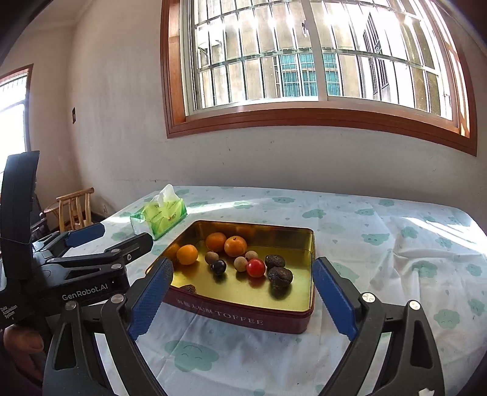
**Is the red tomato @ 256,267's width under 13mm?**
No

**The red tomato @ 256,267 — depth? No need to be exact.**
Around 28cm

